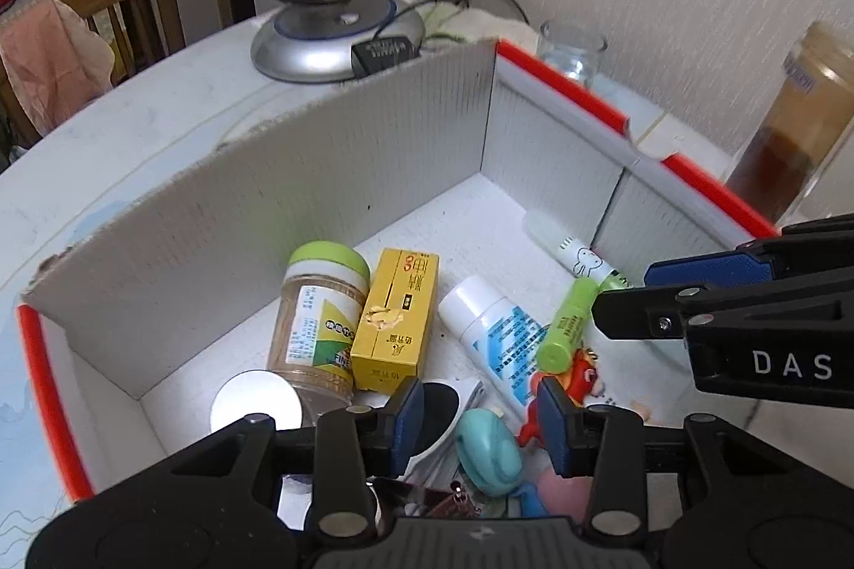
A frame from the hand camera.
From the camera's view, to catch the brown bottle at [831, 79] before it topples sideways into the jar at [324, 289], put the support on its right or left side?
left
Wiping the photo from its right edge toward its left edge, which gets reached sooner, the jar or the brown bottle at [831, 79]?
the brown bottle
